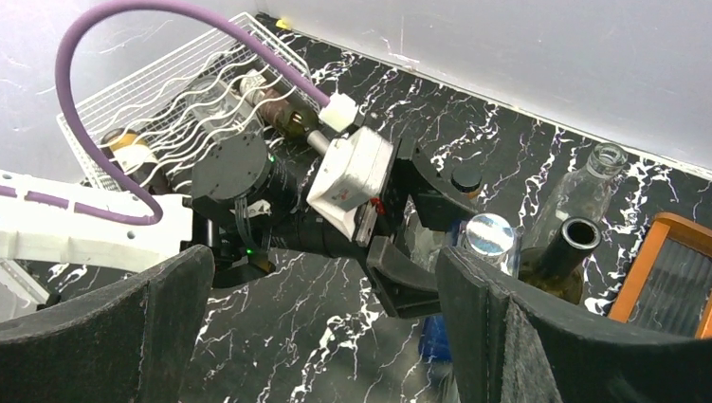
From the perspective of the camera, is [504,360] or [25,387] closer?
[25,387]

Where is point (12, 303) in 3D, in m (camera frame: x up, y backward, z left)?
(-0.115, -0.445, 0.385)

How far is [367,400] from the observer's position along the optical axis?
1.734 ft

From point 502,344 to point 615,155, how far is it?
37.2 centimetres

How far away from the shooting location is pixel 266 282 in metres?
0.628

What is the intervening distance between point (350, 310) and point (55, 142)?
634 mm

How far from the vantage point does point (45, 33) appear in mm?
658

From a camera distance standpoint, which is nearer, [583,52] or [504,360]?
[504,360]

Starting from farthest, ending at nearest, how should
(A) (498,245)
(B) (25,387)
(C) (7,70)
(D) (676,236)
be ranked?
(C) (7,70) > (D) (676,236) > (A) (498,245) > (B) (25,387)

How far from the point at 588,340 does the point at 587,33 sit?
2.281ft

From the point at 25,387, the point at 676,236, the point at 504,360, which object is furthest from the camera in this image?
the point at 676,236

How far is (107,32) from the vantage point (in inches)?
29.15

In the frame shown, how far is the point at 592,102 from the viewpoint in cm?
69.5

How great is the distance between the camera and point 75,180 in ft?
2.674

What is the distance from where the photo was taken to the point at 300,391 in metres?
0.542

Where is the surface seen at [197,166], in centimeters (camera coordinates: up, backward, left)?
(2.6, -30.8, 12.0)

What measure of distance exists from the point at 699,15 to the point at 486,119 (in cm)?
31.3

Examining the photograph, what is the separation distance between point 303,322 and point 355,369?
3.87 inches

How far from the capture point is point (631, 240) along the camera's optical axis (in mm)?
609

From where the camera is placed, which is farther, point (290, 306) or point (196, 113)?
point (196, 113)

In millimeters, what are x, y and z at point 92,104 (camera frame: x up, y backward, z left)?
(186, -776, 508)

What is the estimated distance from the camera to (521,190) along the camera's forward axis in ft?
2.205

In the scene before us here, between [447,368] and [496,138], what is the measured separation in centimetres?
40.2
